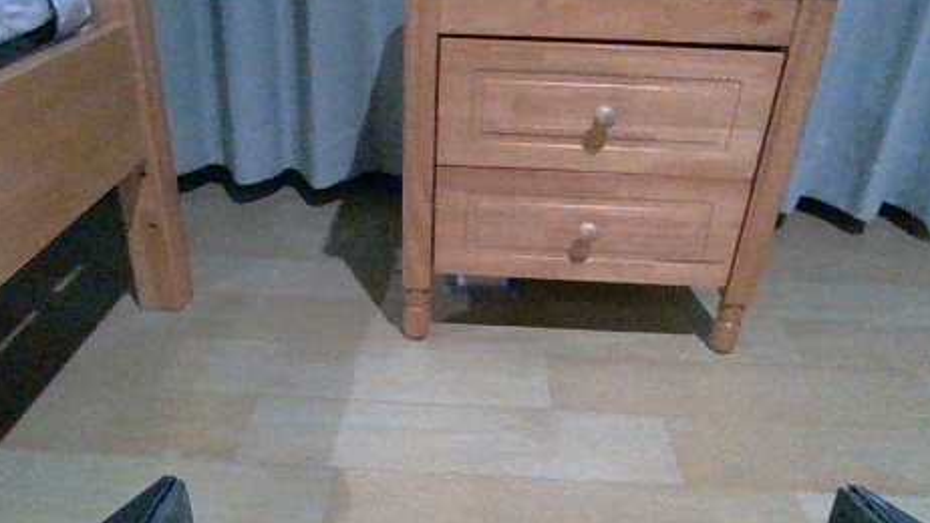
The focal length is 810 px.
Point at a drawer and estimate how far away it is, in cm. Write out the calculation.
Location: (526, 103)
Edges: (439, 99), (767, 115)
Apparent span = √((767 - 439)² + (115 - 99)²) = 328 px
True span ≈ 36.3 cm
Depth = focal length × true span / apparent span = 810 × 36.3 / 328 = 89.6 cm
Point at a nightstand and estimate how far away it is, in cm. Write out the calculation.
Location: (610, 73)
Edges: (404, 122), (799, 142)
Apparent span = √((799 - 404)² + (142 - 122)²) = 396 px
True span ≈ 43.9 cm
Depth = focal length × true span / apparent span = 810 × 43.9 / 396 = 89.8 cm
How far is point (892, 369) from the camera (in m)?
1.04
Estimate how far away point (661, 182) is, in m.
0.93
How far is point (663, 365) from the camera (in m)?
1.04
